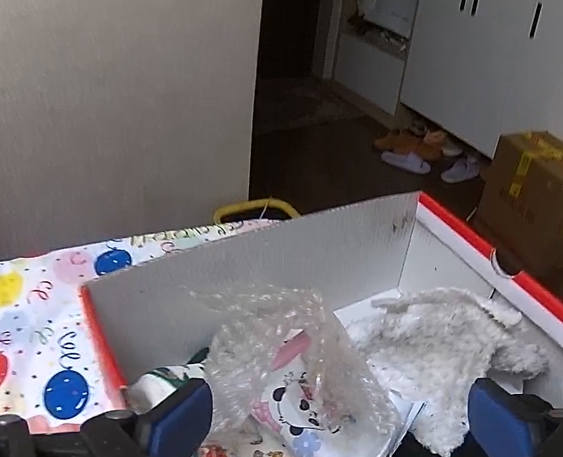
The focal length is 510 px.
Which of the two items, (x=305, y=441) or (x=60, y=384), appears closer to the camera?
(x=305, y=441)

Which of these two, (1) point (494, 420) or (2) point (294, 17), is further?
(2) point (294, 17)

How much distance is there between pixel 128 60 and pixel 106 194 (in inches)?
13.57

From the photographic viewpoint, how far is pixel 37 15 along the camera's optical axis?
912mm

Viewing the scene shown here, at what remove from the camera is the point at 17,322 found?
0.398 meters

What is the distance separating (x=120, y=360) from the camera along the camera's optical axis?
337 millimetres

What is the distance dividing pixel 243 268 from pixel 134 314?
84 mm

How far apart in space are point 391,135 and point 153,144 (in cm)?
157.3

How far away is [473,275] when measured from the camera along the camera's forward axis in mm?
376

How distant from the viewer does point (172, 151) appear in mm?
1258

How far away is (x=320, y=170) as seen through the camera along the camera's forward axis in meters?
2.246

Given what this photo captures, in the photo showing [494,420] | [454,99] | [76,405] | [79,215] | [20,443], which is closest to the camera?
[20,443]

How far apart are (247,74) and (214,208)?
0.386 m

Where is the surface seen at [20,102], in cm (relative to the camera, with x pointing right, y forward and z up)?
(-58.2, 99.3, 28.4)

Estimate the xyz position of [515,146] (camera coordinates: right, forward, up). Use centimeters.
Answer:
(81.2, 163.7, 30.2)

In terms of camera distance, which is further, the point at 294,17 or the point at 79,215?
the point at 294,17

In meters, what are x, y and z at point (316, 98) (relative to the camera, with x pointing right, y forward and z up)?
(0.194, 2.913, 0.763)

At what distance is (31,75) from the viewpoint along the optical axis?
0.975m

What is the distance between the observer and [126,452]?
8.4cm

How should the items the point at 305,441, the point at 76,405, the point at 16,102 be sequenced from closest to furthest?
the point at 305,441
the point at 76,405
the point at 16,102

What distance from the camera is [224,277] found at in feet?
1.159

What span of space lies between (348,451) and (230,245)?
155 mm

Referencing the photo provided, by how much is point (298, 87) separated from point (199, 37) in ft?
6.333
